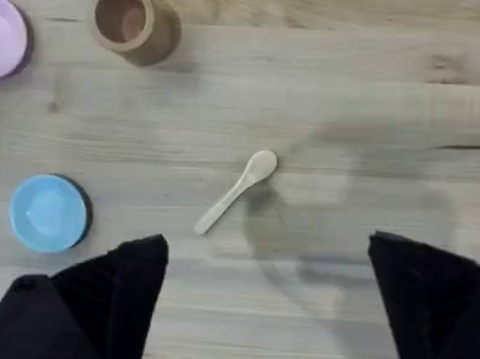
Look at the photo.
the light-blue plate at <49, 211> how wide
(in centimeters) Probably around 8.1cm.
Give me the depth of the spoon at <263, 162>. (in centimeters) Roughly 43.4cm.
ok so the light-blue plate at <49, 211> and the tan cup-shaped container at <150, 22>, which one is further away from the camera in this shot The light-blue plate.
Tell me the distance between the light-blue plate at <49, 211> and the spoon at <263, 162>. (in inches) Around 8.7in.
